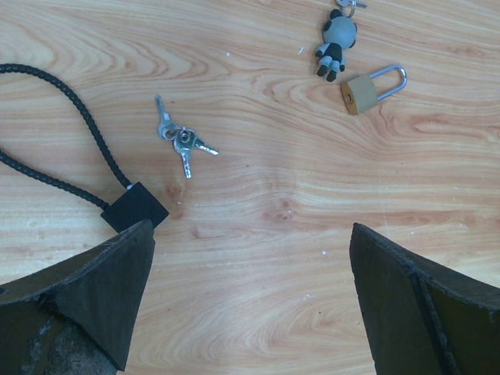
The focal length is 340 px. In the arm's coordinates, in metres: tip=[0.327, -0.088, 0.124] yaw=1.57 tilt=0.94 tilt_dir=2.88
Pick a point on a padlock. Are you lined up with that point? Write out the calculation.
Padlock: at (362, 99)
Spot straight below the gripper: (199, 212)
Error right in the image ~ 0.136 m
Error up in the image ~ 0.097 m
Image right, in the arm's axes = (cos(yaw), sin(yaw)) = (cos(1.57), sin(1.57)) = (0.001, 1.000)
Image up, in the arm's axes = (-sin(yaw), cos(yaw)) = (-1.000, 0.001)
Move = error right * image right + error up * image up = 0.136 * (0.001, 1.000) + 0.097 * (-1.000, 0.001) = (-0.097, 0.136) m
New position = tip + move = (0.327, -0.088) + (-0.097, 0.136) = (0.230, 0.048) m
Distance to move = sqrt((-0.097)**2 + 0.136**2) = 0.167 m
Lined up (within 0.02 m)? 0.167 >= 0.02, so no
